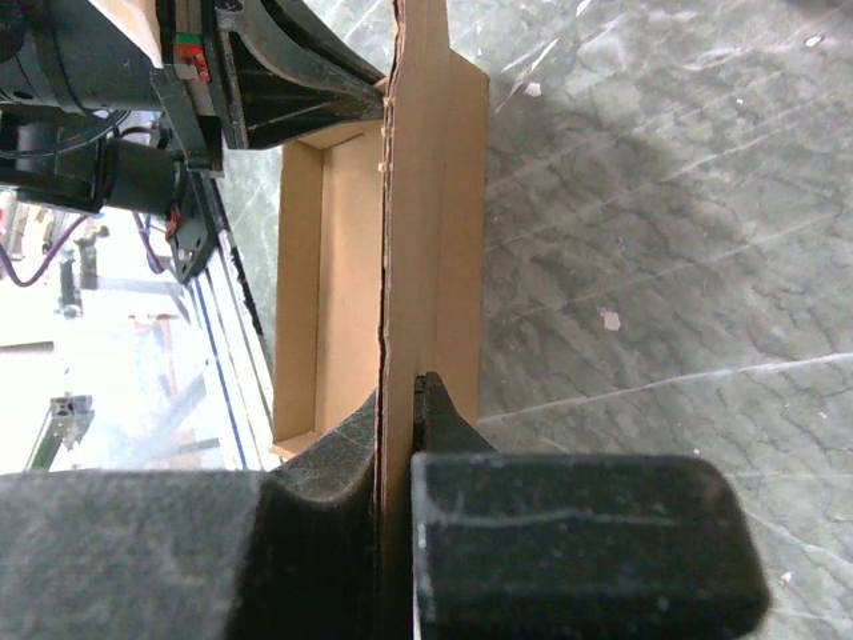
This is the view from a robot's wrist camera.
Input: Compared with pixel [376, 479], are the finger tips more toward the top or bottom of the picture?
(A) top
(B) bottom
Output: (A)
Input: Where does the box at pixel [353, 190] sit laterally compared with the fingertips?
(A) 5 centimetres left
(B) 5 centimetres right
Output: (A)
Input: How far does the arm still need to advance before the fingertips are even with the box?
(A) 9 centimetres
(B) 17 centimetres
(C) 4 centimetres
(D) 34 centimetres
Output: (B)
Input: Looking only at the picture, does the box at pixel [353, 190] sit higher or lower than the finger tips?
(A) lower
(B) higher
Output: (B)
